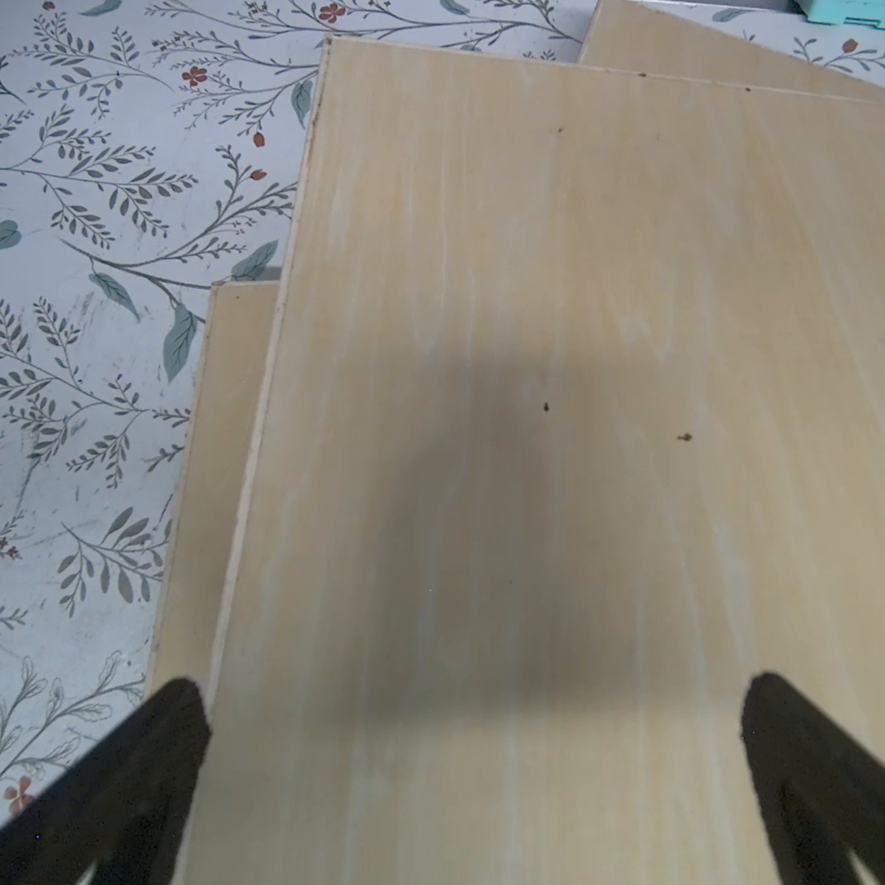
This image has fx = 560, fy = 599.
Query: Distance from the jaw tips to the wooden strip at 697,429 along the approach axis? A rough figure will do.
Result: To be level with the wooden strip at 697,429, the gripper must still advance 9 centimetres.
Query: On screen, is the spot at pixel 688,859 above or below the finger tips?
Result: In the picture, the spot at pixel 688,859 is below the finger tips.
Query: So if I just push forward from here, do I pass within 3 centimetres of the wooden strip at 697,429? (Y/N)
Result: N
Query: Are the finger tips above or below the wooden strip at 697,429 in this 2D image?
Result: In the 2D image, the finger tips are below the wooden strip at 697,429.
